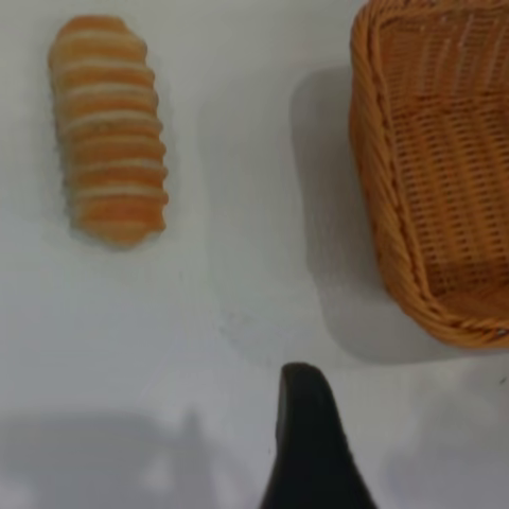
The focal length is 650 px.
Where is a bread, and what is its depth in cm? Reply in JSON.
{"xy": [110, 129], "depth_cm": 34.0}
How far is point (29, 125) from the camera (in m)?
0.394
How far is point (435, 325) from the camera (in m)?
0.316
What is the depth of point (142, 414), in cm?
34.7
